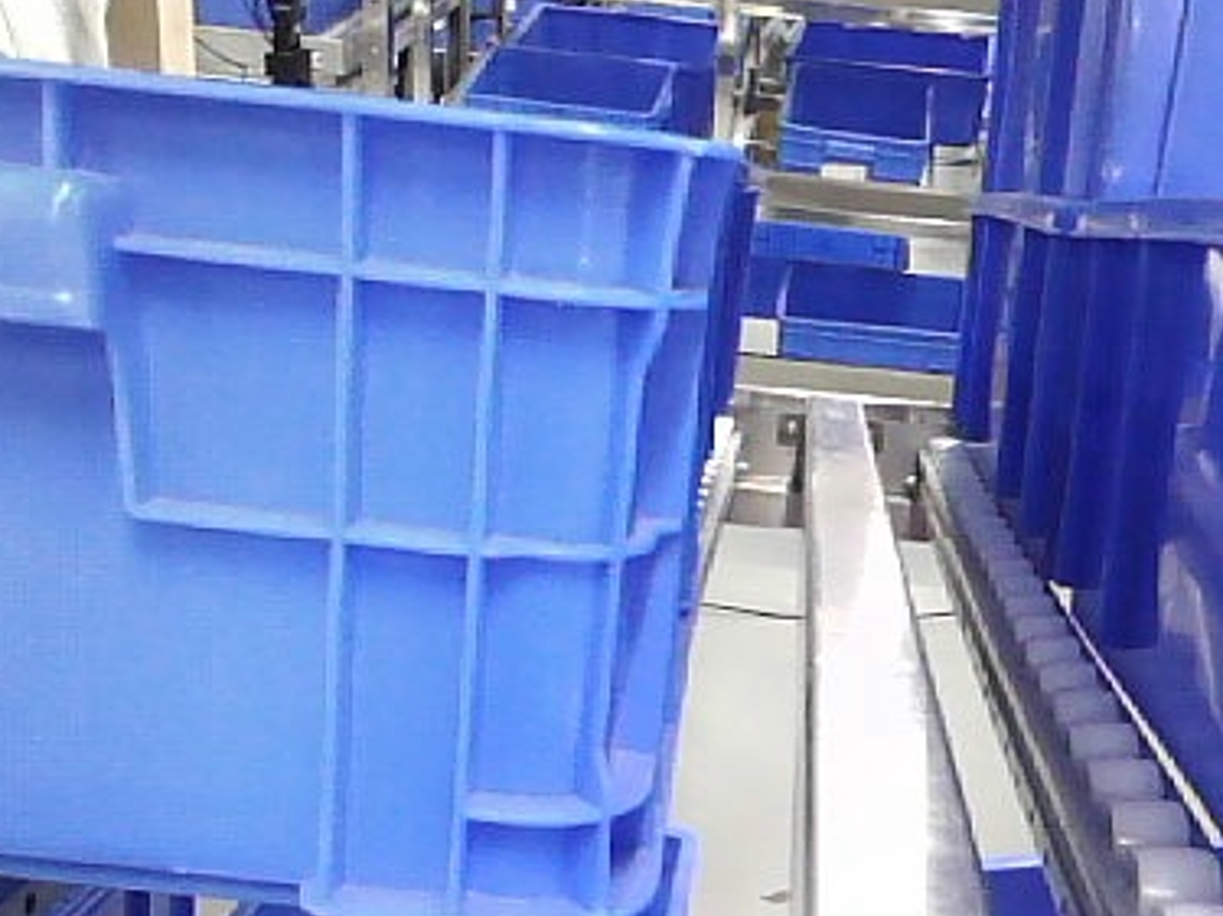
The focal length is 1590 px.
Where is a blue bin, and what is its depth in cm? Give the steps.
Position in the image: (210, 480)
Endpoints: (121, 880), (205, 86)
Apparent size = √((205 - 121)² + (880 - 86)²) = 798 px
Real size ≈ 16.1 cm
Depth = focal length · real size / apparent size = 1590 · 16.1 / 798 = 32.1 cm
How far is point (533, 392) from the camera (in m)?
0.297
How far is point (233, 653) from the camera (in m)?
0.315
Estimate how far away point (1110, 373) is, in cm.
66.5
